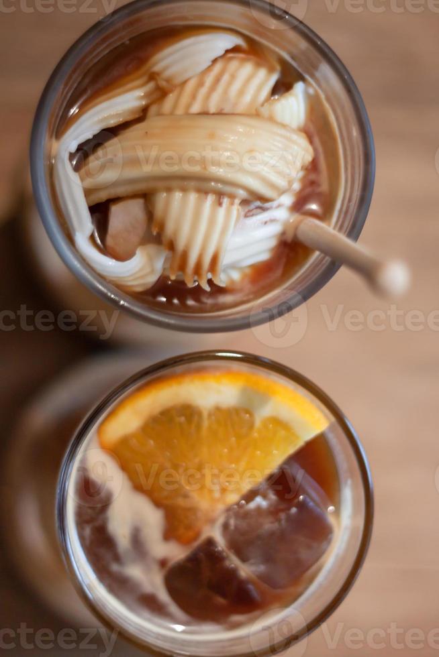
How wide is the ice cube seen at column 280, row 527 from the gripper's point of view?
a. 0.9cm
b. 2.6cm
c. 4.3cm
d. 1.5cm
Answer: b.
I'm about to grab the white cream topping. How wide is it?
a. 2.9cm
b. 6.1cm
Answer: b.
If I'm looking through this camera, how far away is the white cream topping?
a. 11.1cm
b. 23.6cm
c. 50.3cm
Answer: b.
How far away from the viewer does the orange slice sit?
a. 26.0cm
b. 8.5cm
c. 14.8cm
Answer: a.
